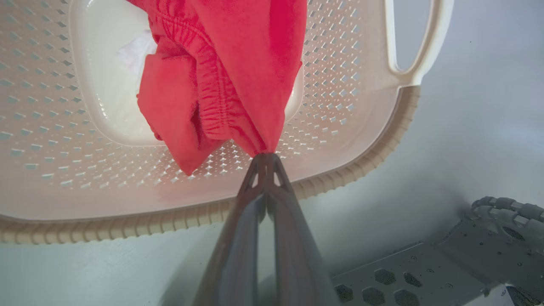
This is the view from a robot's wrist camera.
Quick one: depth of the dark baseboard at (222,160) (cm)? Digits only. Not visible.
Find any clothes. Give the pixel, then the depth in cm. (230,63), 14.4 cm
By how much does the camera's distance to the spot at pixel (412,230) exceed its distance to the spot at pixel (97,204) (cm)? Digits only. 24.8
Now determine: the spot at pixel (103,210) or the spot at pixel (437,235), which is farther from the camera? spot at pixel (437,235)
